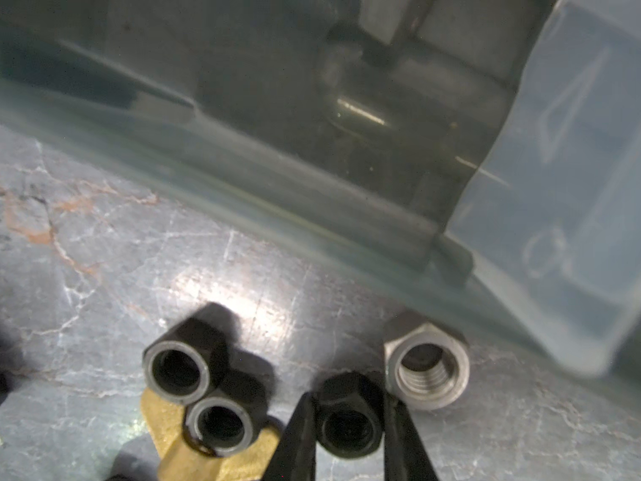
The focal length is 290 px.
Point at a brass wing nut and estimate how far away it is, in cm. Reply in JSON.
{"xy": [196, 471], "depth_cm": 8.8}
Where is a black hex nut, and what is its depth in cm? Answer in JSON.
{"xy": [350, 425], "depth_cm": 9.4}
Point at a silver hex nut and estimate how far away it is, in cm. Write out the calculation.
Position in the image: (427, 373)
Edges: (423, 321), (430, 410)
Span in pixels = √((430 − 423)² + (410 − 321)²) = 89 px
Real span ≈ 2.5 cm
Distance from the camera = focal length × real span ÷ span in pixels = 290 × 2.5 ÷ 89 = 8.1 cm
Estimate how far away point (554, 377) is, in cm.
9.2
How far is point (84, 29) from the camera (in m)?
0.074
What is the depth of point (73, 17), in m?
0.074
